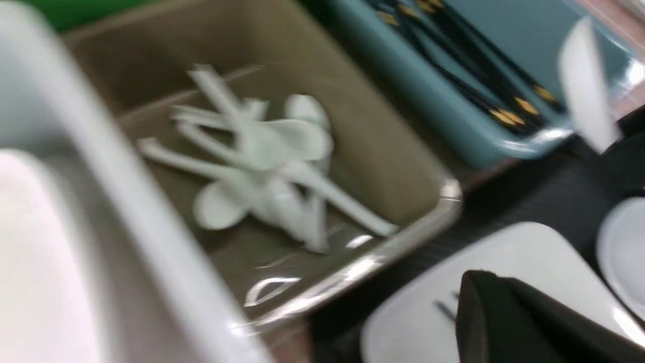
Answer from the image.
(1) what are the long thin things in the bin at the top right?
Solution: black chopsticks with gold-coloured ends
(2) Tell which is farther away: the spot at x=198, y=137 or the stored chopsticks @ x=508, y=117. Tell me briefly.
Solution: My answer is the stored chopsticks @ x=508, y=117.
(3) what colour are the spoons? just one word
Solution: white
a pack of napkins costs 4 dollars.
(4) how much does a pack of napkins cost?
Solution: a pack of napkins costs 4 dollars.
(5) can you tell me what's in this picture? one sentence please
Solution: a close-up, slightly blurry view of a beige bin of white spoons next to a blue-green bin of black sticks with gold-coloured ends, with some white containers around them.
(6) Farther one, the spot at x=311, y=45 or the spot at x=12, y=223? Tell me briefly.
Solution: That's the spot at x=311, y=45.
(7) i need the depth for the spot at x=26, y=225
In cm, please. Tell me briefly.
Solution: Maybe 31 cm.
